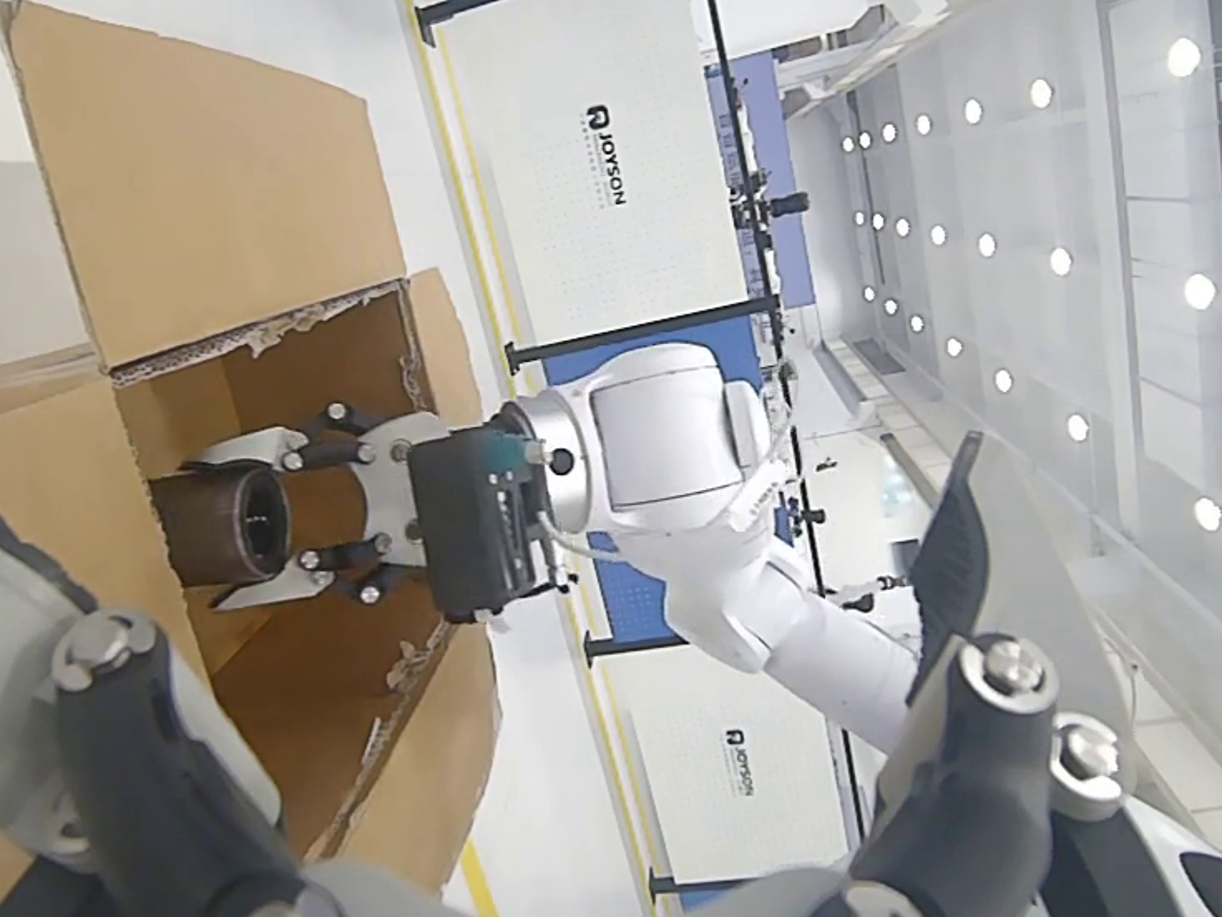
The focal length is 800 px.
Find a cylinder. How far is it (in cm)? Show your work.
Position in the image: (229, 519)
Endpoints: (210, 462), (242, 587)
Span in the image = sqrt((242 - 210)**2 + (587 - 462)**2) = 129 px
Actual span ~ 5.8 cm
Distance = focal length * actual span / span in the image = 800 * 5.8 / 129 = 36.0 cm
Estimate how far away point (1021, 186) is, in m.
6.369
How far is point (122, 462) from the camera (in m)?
0.273
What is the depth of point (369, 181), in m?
0.492
